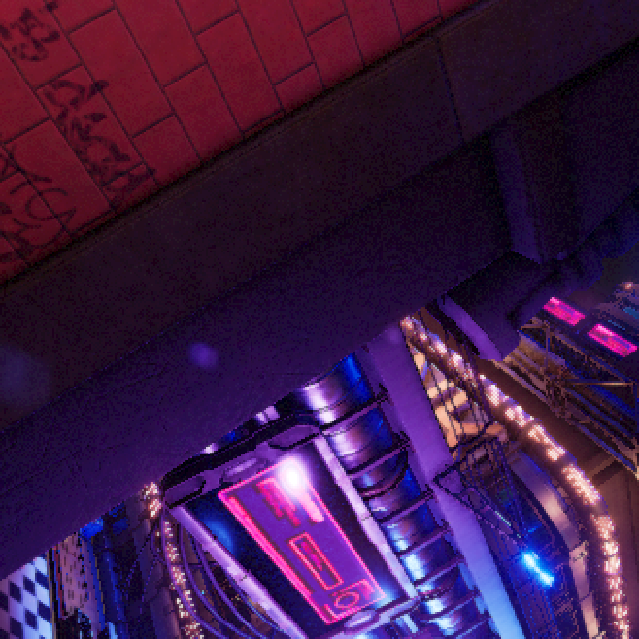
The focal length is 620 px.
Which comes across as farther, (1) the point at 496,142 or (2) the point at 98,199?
(1) the point at 496,142

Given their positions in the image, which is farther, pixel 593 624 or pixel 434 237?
pixel 593 624

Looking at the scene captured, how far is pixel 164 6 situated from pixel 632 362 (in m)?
32.8

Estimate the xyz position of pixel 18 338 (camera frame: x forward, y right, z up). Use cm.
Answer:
(610, -297, -21)

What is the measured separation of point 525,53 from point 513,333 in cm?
589

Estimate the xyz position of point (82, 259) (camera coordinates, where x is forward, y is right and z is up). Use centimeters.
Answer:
(602, -230, 57)

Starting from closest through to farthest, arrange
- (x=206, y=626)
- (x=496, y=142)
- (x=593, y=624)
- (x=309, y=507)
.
(x=496, y=142) → (x=309, y=507) → (x=206, y=626) → (x=593, y=624)

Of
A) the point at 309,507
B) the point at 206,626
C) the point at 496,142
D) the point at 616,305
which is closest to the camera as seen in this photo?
the point at 496,142

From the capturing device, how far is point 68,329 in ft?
20.6

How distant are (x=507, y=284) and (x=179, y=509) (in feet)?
23.7

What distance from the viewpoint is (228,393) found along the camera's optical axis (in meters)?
8.91

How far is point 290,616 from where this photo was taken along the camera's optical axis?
1397 centimetres

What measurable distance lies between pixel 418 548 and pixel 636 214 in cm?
889

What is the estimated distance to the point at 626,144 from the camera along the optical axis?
10.3 m

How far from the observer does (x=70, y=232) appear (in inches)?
243

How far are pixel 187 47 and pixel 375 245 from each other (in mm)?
3871

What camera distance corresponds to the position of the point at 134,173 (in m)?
6.18

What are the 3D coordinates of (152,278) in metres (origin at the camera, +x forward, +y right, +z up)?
(6.41, -1.72, 0.40)

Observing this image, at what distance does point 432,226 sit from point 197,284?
3.94 m

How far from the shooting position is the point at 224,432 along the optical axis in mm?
9195

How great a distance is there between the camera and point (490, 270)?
11457 mm

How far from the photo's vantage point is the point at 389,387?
11799 millimetres

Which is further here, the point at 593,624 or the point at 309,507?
the point at 593,624
